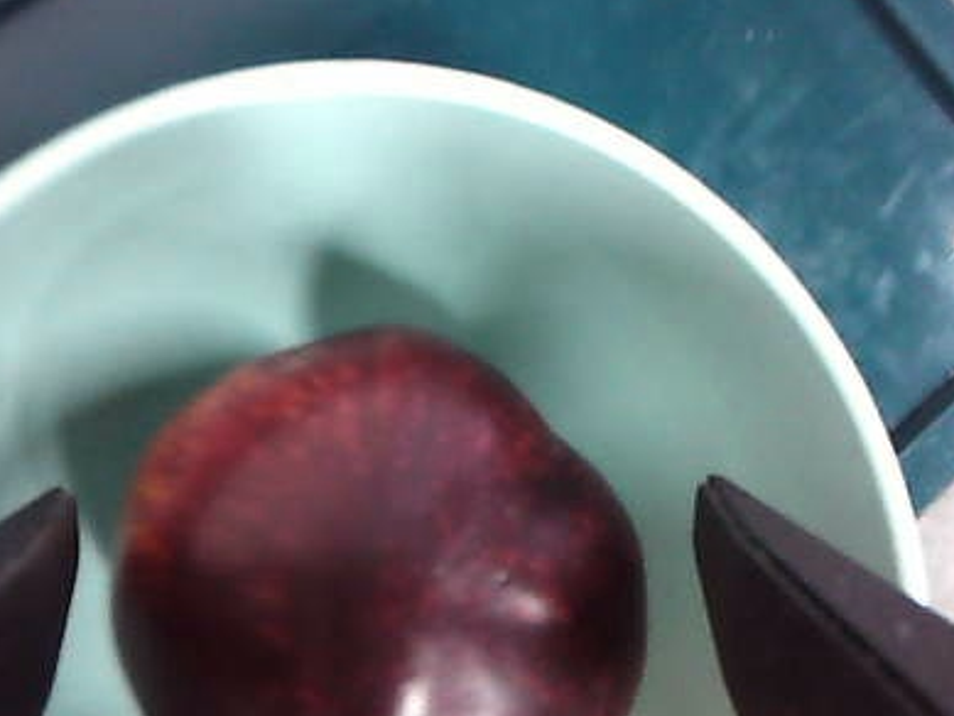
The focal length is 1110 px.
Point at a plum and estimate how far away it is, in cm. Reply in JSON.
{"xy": [378, 584], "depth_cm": 10.4}
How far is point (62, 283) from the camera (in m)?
0.143
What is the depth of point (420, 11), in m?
0.188
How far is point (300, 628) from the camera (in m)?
0.103
